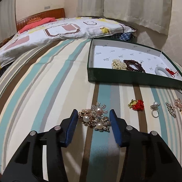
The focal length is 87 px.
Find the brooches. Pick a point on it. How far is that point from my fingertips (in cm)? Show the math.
Where the fingertips would meet: at (93, 112), depth ≈ 13.1 cm
Brooches: at (95, 118), depth ≈ 12.5 cm
Ahead = object depth − fingertip depth = 12.5 − 13.1 = -0.6 cm
Right of the fingertips ≈ 0.3 cm
Down from the fingertips ≈ 0.7 cm
Straight-line distance = √(ahead² + right² + down²) = √((-0.6)² + 0.3² + 0.7²) = 1.0 cm
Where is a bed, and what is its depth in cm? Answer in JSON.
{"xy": [37, 86], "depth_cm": 16.3}
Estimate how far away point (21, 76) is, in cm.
18.8
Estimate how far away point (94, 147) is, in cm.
9.9
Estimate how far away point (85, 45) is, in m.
0.310
